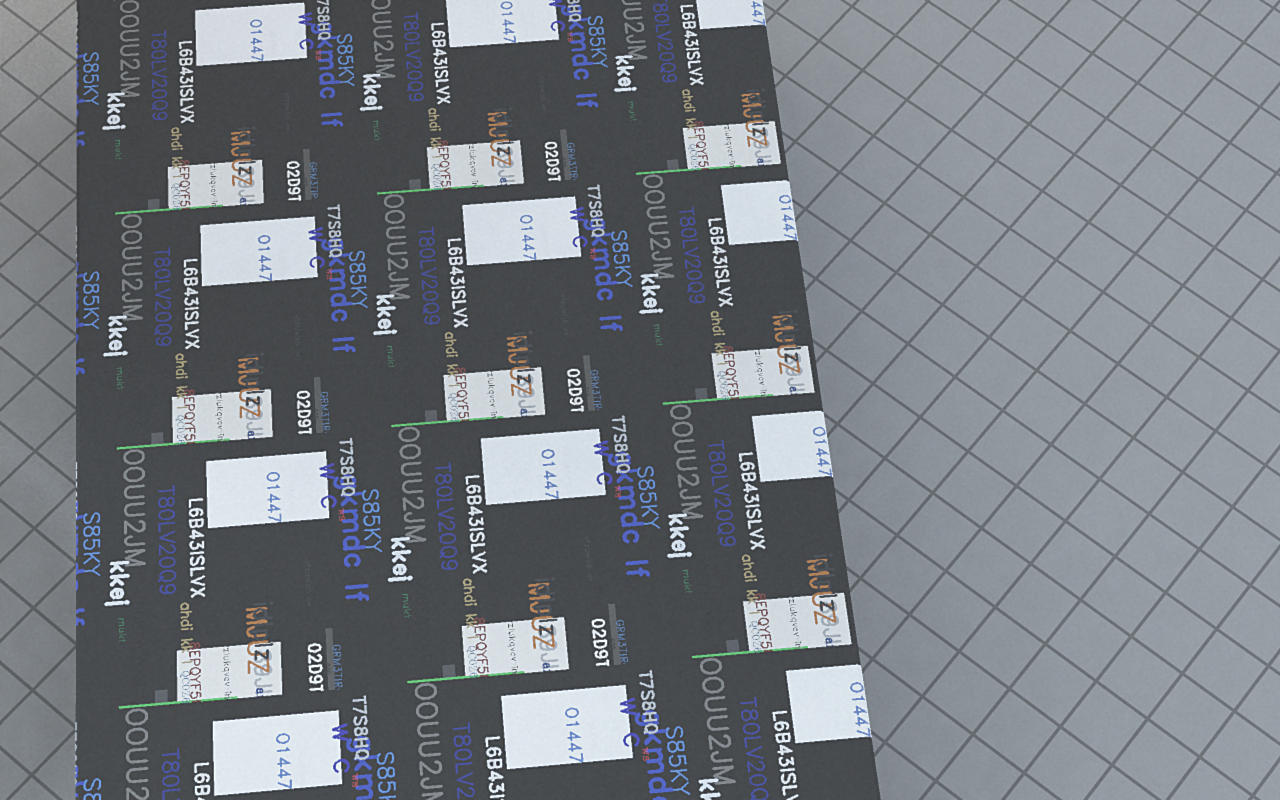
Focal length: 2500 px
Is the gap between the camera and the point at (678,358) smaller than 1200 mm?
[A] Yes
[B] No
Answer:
A
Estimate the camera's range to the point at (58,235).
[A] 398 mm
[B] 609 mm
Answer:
B
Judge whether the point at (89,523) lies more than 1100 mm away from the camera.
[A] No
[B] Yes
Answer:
A
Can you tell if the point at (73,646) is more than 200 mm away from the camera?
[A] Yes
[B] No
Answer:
A
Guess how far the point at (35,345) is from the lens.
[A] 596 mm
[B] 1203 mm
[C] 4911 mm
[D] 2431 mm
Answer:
A
